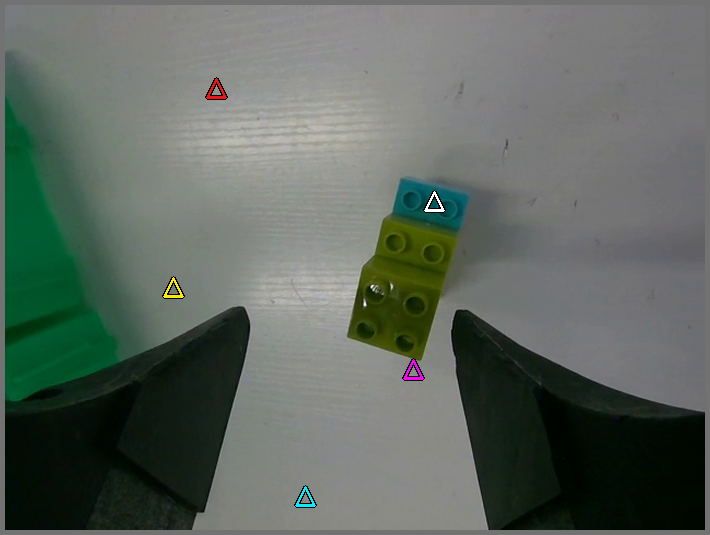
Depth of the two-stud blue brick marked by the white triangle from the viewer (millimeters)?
187 mm.
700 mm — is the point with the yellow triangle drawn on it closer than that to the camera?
Yes
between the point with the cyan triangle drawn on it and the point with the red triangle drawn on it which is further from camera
The point with the cyan triangle drawn on it is deeper.
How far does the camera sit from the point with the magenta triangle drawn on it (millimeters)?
The point with the magenta triangle drawn on it sits about 254 mm away.
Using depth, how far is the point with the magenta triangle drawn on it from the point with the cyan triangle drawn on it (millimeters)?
About 132 mm, straight-line.
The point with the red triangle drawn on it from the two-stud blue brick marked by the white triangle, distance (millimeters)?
I get 145 mm.
